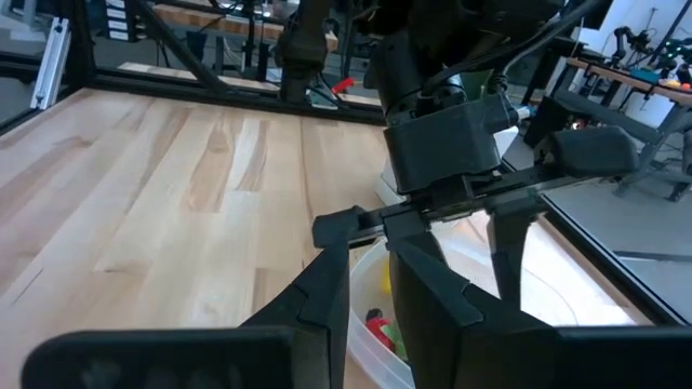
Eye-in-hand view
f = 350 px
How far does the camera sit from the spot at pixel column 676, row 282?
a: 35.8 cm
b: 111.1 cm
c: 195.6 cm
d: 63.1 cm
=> c: 195.6 cm
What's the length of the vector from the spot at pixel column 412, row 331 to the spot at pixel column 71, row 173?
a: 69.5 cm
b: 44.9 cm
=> b: 44.9 cm
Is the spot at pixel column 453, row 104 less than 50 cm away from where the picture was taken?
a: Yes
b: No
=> a: Yes
